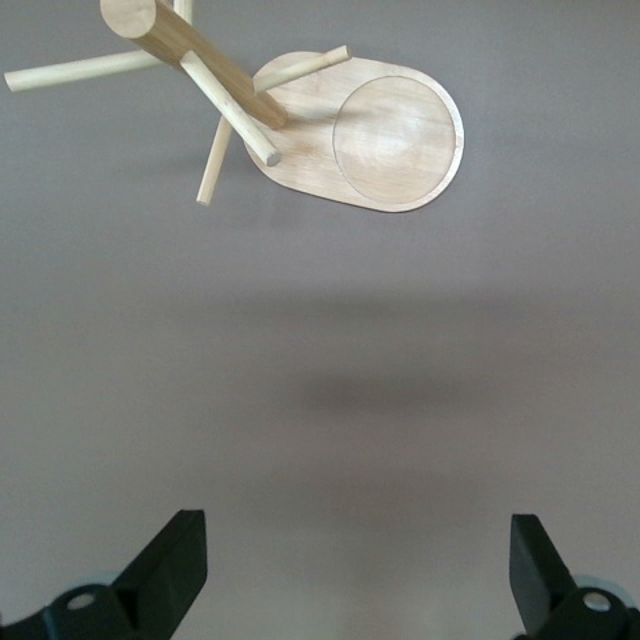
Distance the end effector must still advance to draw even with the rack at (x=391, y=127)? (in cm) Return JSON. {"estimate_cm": 35.8}
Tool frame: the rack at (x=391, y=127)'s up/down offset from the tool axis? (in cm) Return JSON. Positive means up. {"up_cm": 22.5}
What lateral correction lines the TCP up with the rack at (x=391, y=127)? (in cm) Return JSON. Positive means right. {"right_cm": 0.8}
